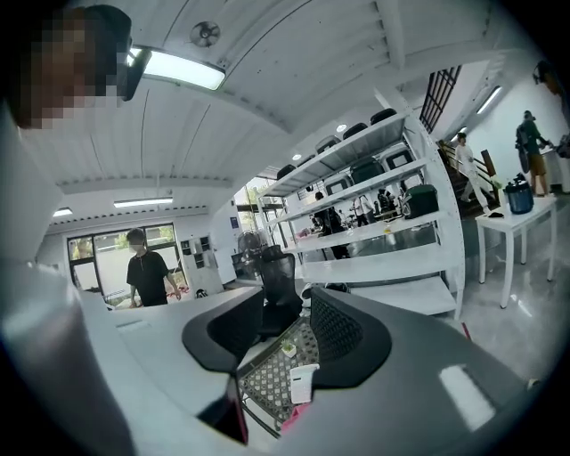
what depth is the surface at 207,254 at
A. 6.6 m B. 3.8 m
B. 3.8 m
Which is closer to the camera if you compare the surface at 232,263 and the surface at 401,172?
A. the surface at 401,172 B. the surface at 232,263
A. the surface at 401,172
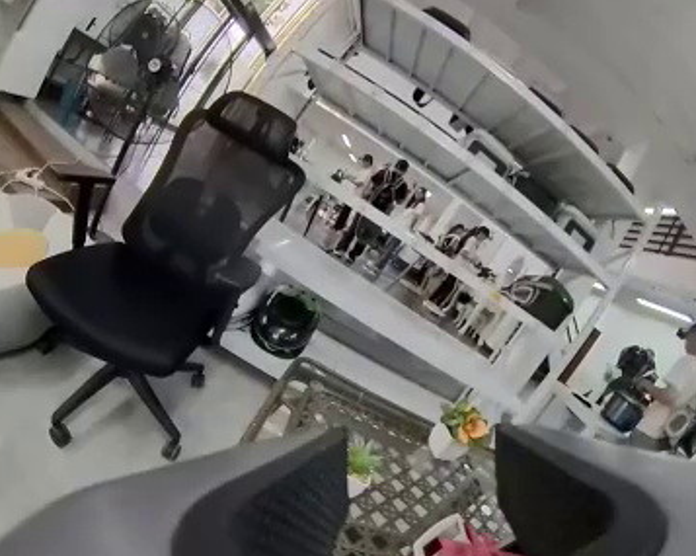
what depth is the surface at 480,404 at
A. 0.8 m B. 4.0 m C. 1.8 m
C. 1.8 m
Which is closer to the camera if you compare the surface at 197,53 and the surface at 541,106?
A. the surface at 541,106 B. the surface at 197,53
A. the surface at 541,106
